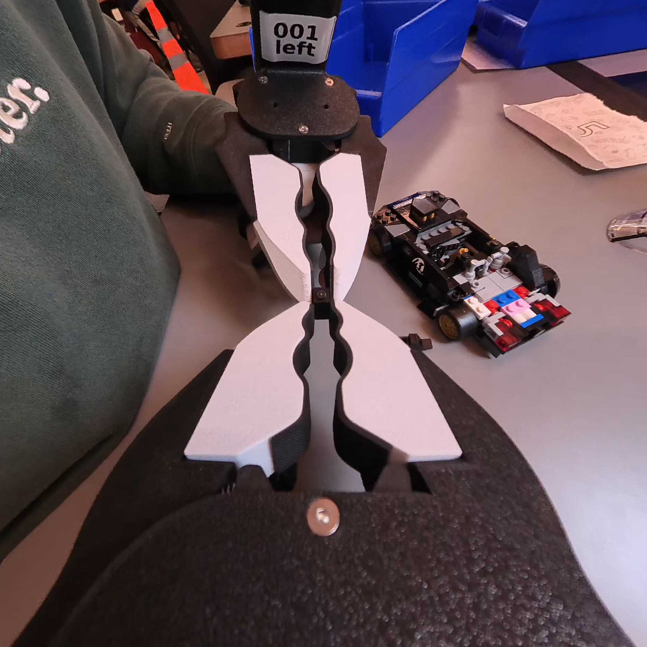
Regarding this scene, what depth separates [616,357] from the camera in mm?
176

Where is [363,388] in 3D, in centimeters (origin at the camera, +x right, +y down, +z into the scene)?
(1.1, 1.9, 8.1)

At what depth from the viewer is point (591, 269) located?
0.21 m

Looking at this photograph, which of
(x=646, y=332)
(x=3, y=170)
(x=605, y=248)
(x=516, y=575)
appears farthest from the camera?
(x=605, y=248)

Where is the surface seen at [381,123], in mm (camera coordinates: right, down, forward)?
(73, -254, 350)

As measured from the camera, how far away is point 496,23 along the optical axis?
0.46m

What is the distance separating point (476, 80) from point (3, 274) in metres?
0.62

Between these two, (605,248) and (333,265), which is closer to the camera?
(333,265)

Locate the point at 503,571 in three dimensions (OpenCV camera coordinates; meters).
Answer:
(0.028, 0.039, 0.044)

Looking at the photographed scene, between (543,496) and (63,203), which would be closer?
(543,496)

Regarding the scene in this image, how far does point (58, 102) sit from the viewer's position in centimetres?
16.1

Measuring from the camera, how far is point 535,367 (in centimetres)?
17.8

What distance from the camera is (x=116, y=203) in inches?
7.64

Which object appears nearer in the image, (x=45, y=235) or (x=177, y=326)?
(x=45, y=235)

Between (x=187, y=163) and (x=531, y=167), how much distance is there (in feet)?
1.18

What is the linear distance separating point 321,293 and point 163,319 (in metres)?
0.16

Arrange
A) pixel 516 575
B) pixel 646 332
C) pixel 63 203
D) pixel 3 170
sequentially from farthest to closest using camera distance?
1. pixel 646 332
2. pixel 63 203
3. pixel 3 170
4. pixel 516 575

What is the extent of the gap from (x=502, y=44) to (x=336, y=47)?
0.27 metres

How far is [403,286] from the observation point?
8.96 inches

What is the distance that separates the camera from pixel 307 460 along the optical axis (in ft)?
0.54

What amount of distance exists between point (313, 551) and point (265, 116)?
7.66 inches

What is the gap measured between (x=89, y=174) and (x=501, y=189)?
0.35 m

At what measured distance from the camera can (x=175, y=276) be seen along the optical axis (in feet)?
0.83
